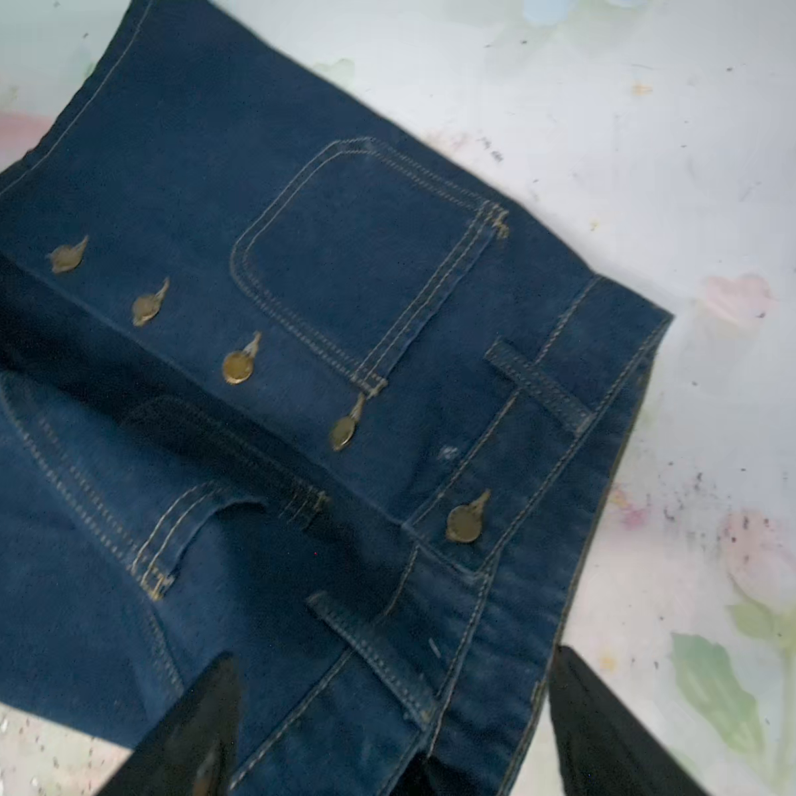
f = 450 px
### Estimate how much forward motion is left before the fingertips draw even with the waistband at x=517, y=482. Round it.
13 centimetres more.

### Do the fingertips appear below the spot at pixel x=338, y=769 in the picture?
No.

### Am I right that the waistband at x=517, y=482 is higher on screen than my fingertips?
Yes.

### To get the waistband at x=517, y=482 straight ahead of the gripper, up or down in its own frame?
It's down.

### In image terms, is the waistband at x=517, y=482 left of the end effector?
no

